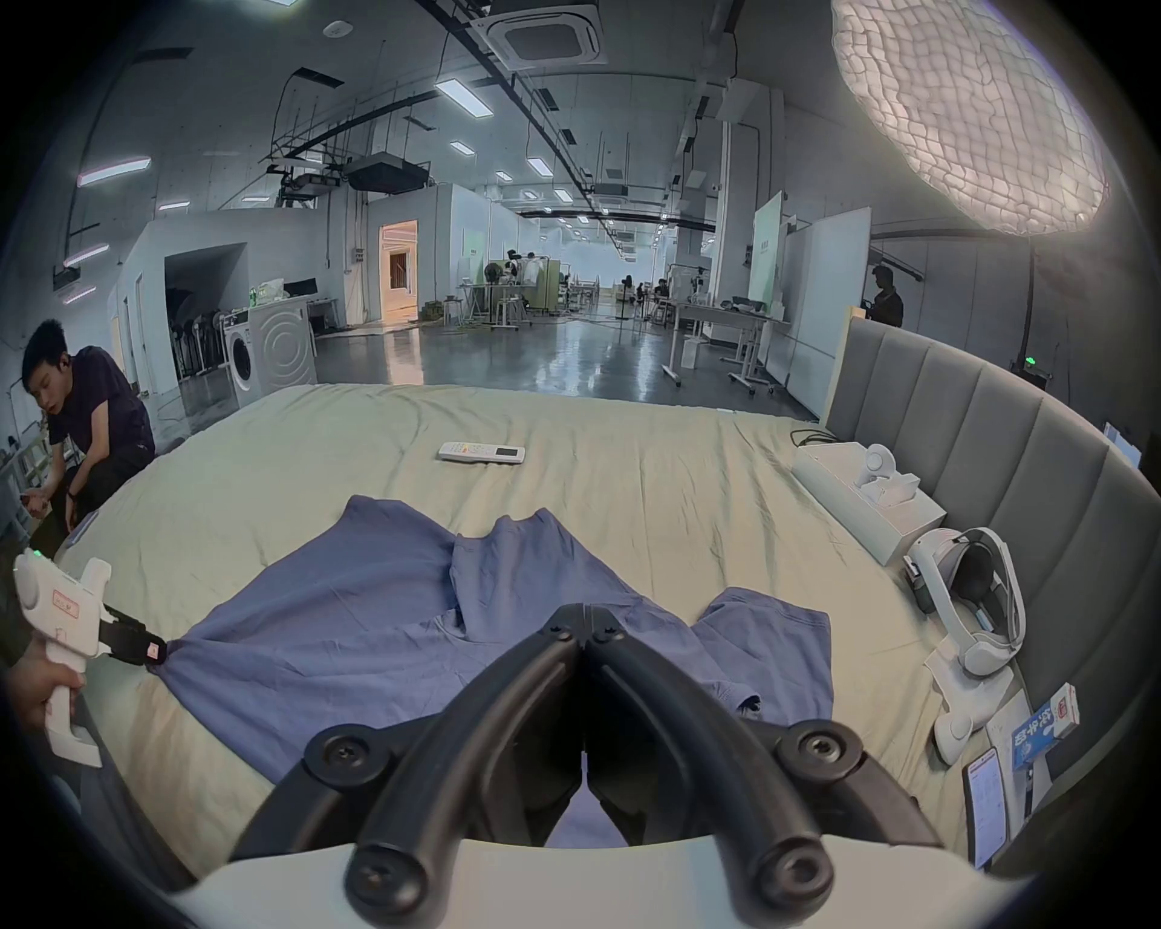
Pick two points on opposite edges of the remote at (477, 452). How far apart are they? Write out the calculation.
Physical size ≈ 15.9 cm
Edges: (439, 451), (524, 455)
Size in pixels = √((524 − 439)² + (455 − 451)²) = 85 px
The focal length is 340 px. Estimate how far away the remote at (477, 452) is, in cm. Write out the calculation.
Depth = focal length × physical size ÷ size in pixels = 340 × 15.9 ÷ 85 = 63.6 cm
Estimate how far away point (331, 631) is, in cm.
27.0
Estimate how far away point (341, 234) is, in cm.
487.4
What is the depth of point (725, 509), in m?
0.512
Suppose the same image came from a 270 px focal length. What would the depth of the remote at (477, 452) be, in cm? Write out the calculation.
Depth = focal length × physical size ÷ size in pixels = 270 × 15.9 ÷ 85 = 50.5 cm
